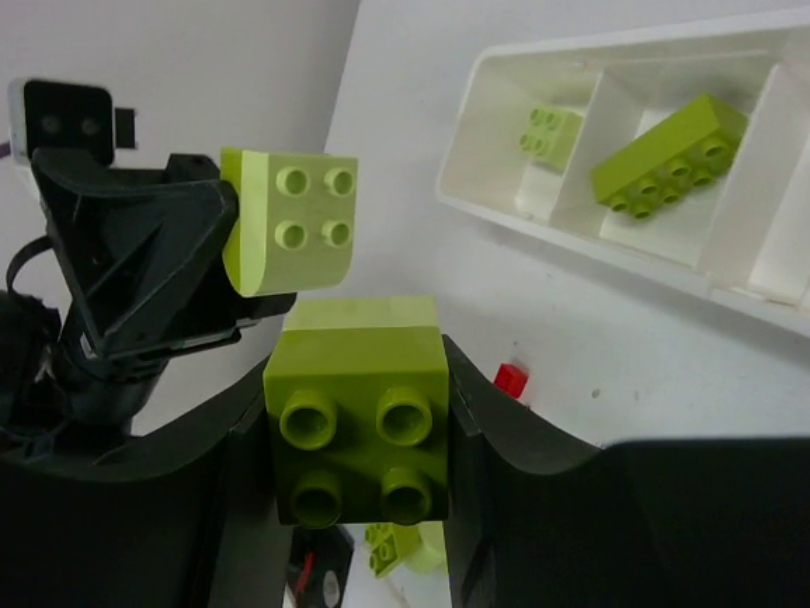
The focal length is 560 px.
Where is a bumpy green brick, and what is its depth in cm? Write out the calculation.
Pixel: (289, 243)
Edges: (282, 292), (290, 154)
Span in pixels = √((290 − 282)² + (292 − 154)²) = 138 px
Real span ≈ 4.3 cm
Depth = focal length × real span ÷ span in pixels = 560 × 4.3 ÷ 138 = 17.4 cm
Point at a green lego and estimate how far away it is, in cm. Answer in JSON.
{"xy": [357, 375], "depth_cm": 9.3}
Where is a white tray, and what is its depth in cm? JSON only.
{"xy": [747, 243], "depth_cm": 22.0}
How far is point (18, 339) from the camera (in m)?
0.268
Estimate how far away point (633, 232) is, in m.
0.283
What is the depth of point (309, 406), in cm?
9.1
